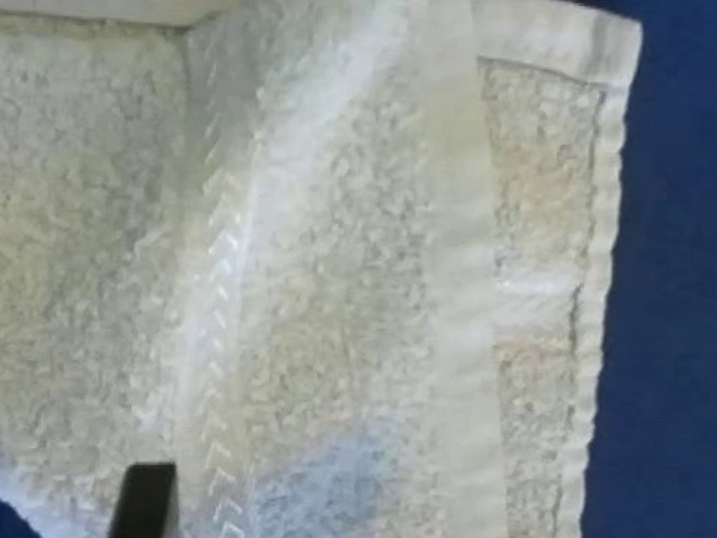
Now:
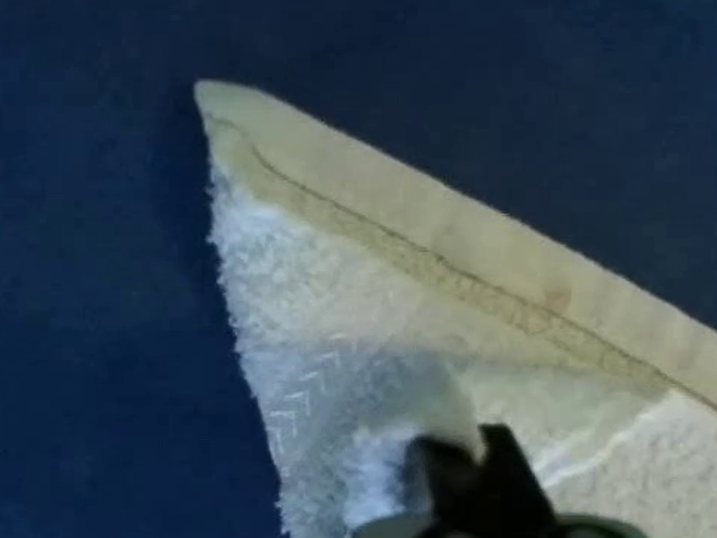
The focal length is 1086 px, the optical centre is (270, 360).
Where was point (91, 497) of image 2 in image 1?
out of view
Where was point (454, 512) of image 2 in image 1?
on the gripper
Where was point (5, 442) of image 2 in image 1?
out of view
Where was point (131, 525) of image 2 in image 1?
out of view
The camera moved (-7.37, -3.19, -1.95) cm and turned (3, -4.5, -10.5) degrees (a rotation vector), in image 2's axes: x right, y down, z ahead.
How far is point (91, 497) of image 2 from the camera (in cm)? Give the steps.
In image 1: out of view, so can't triangulate
Depth ≈ 24.6 cm
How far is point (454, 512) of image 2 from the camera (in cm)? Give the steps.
In image 1: it moves with the camera, so can't triangulate
Depth ≈ 13.8 cm
